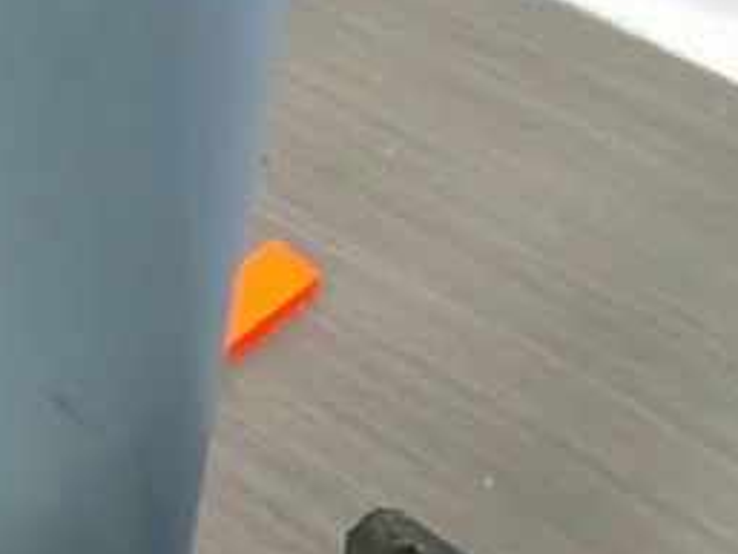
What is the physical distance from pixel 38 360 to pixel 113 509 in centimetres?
1.7

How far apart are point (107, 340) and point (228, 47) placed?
0.02 metres

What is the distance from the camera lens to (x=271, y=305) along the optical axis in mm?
493

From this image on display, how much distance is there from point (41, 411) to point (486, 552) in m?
0.40

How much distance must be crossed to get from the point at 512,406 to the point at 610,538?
62 millimetres

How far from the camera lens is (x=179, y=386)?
0.07m

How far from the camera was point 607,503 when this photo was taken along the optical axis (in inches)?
18.79

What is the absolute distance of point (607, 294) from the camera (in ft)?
1.78

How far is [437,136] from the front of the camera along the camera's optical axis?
58.5 centimetres

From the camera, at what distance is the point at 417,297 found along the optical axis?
52.4 centimetres

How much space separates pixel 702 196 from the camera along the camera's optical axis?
1.925ft

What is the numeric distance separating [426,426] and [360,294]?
0.07m

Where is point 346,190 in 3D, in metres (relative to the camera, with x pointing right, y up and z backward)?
(-0.012, 0.037, -0.554)

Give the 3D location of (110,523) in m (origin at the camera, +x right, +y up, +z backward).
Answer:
(-0.017, -0.016, -0.079)

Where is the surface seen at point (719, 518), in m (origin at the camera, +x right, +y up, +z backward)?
(0.124, -0.089, -0.483)

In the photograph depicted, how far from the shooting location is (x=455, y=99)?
60.2 cm

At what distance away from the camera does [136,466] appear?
0.249 ft
